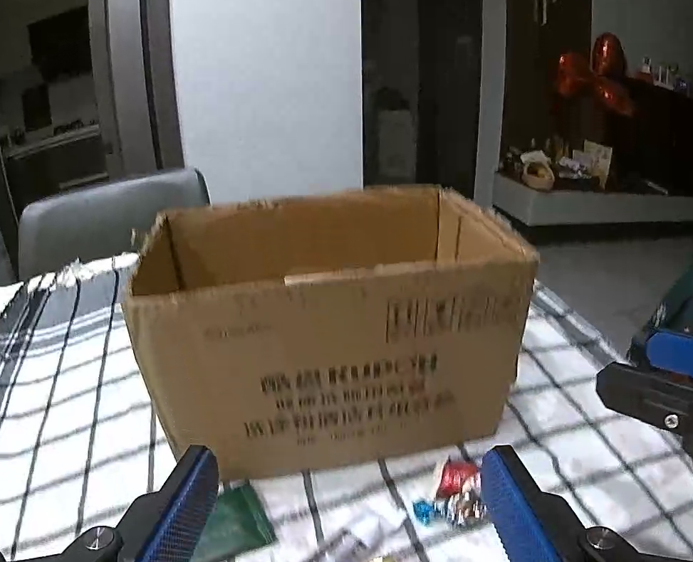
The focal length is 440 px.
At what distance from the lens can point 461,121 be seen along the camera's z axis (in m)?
2.859

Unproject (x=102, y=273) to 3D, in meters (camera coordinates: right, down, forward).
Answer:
(-0.367, -0.021, 0.591)

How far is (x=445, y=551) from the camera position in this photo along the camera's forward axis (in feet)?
0.742

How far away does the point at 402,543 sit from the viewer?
0.233 metres

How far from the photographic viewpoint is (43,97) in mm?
2753

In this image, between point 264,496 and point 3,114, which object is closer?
point 264,496

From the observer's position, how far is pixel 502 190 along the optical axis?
2.442 metres

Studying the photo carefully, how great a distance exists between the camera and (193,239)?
335mm

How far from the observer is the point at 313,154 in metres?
1.429

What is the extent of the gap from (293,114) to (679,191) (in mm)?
2946

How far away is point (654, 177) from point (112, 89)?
3324 mm

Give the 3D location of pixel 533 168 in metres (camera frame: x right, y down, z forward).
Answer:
(1.012, -0.640, 2.192)

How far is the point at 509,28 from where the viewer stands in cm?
208.8

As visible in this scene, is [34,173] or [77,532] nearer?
[77,532]

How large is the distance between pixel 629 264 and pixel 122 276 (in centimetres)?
266.1

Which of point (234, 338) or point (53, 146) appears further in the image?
point (53, 146)

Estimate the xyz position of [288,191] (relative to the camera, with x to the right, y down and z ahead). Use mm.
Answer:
(-195, -309, 1463)

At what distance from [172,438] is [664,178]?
3.543 metres

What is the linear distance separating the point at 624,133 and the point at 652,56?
780mm

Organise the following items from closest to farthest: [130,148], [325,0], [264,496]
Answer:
1. [264,496]
2. [325,0]
3. [130,148]

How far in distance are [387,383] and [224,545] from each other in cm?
14.3

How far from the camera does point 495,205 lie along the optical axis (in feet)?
8.373

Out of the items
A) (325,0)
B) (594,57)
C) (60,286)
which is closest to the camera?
(60,286)
